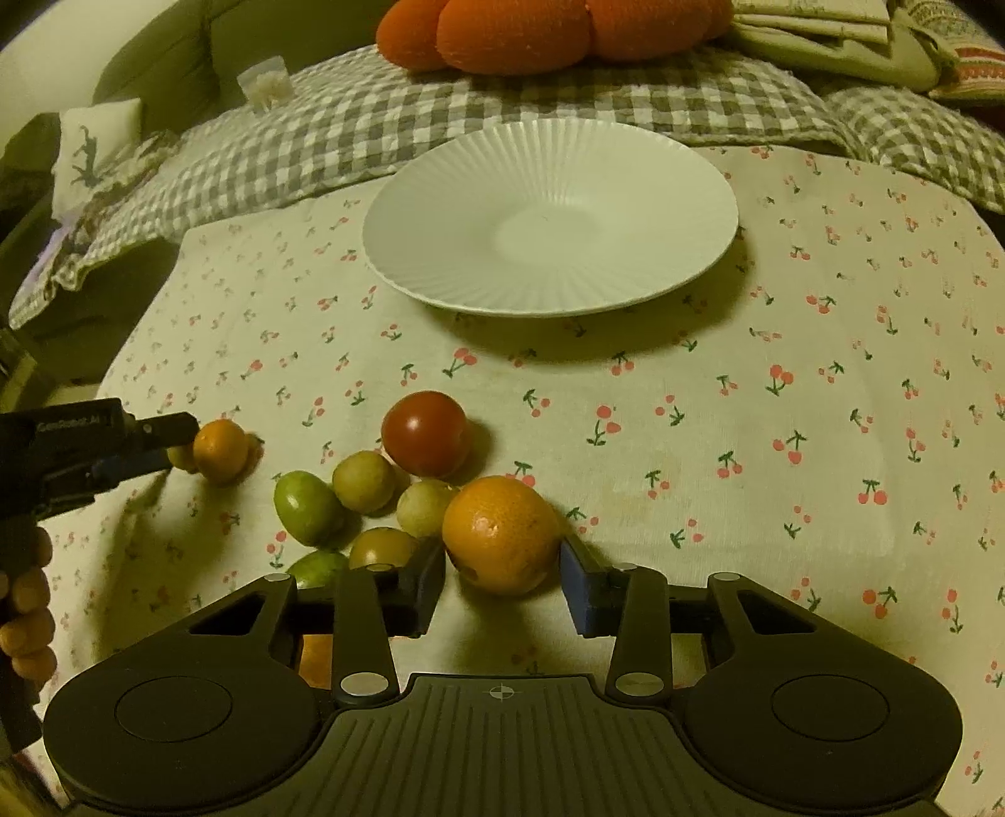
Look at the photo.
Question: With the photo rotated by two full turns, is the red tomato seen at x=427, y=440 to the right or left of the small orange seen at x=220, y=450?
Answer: right

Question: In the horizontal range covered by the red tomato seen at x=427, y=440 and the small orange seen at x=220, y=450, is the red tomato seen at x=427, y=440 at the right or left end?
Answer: right

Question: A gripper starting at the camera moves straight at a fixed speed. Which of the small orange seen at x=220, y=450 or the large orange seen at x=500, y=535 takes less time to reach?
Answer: the large orange

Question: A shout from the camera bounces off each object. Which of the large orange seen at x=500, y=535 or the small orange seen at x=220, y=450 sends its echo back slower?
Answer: the small orange

